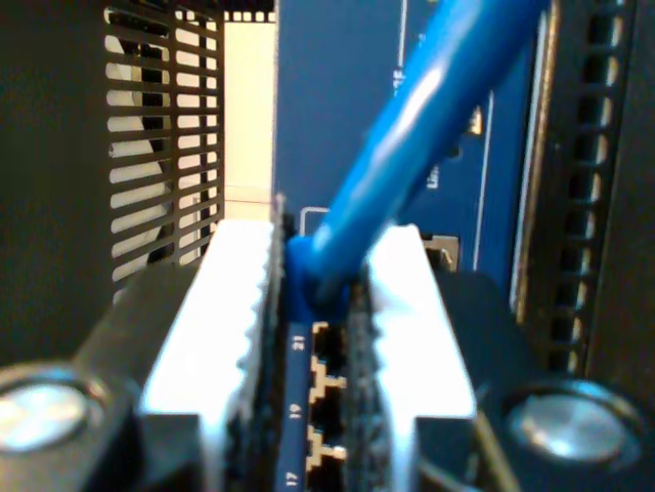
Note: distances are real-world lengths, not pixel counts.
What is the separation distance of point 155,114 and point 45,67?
0.121 meters

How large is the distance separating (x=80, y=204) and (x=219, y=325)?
0.300 m

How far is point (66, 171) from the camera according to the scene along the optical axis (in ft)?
1.091

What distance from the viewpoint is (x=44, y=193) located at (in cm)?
31.7

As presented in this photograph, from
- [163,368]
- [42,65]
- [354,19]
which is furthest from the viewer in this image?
[42,65]

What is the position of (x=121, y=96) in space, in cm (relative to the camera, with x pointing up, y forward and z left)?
(8.9, 38.0, 12.9)

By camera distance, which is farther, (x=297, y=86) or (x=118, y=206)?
(x=118, y=206)

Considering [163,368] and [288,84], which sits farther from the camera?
[288,84]

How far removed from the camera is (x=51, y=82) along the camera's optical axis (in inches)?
12.42

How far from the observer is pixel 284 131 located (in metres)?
0.117

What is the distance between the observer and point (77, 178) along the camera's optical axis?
34.3cm

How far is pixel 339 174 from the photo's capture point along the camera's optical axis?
11.7 centimetres

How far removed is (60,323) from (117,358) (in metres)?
0.297

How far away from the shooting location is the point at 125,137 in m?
0.390

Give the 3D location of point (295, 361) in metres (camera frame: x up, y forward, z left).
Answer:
(-0.024, 0.127, 0.008)

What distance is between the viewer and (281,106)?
0.116 m
